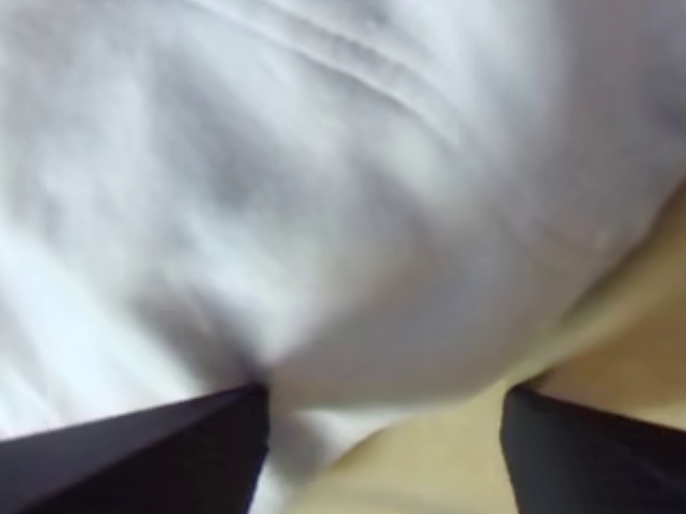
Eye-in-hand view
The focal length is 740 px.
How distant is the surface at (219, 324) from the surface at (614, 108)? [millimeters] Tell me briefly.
~59 mm
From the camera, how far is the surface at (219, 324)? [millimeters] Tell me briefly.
101 mm, roughly.
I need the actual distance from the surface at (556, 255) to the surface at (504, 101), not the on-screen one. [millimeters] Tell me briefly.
About 22 mm apart.
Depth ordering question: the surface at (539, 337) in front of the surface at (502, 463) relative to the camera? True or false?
true
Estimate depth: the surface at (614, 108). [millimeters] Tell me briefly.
Roughly 76 mm.
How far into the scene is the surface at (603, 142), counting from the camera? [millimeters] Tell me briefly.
Estimated at 79 mm.
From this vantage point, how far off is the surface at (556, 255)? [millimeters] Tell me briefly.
I'd estimate 89 mm.
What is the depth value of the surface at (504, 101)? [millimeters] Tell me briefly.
Its depth is about 78 mm.
